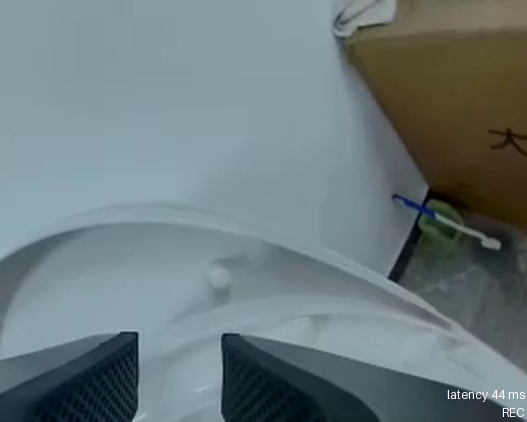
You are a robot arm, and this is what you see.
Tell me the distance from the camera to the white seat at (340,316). roughly 292mm
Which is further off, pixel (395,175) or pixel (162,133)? pixel (395,175)
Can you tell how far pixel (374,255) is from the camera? roughly 723mm
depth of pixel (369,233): roughly 674mm
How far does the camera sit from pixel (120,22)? roughly 249mm
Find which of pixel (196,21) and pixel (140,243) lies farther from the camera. pixel (196,21)
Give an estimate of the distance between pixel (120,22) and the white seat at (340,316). roughly 402mm
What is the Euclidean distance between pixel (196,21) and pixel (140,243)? roughly 292mm
